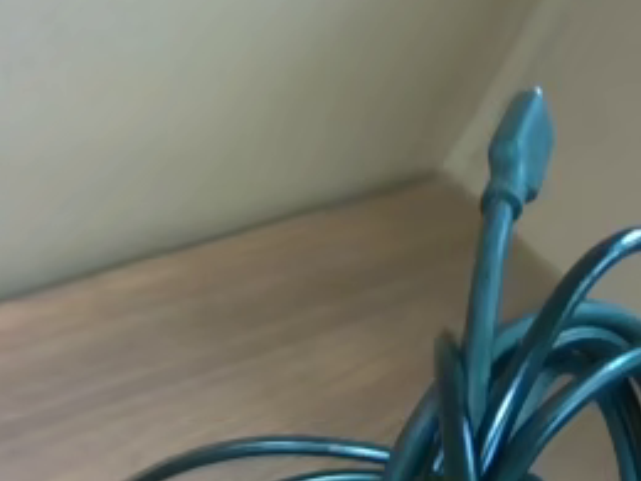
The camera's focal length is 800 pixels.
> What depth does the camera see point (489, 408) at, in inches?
4 inches
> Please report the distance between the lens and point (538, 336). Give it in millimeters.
99 millimeters
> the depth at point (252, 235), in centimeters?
77 centimeters
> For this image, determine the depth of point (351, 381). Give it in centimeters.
68 centimeters
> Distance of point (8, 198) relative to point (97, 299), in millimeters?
114 millimeters
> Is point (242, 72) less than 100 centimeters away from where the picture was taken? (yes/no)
yes
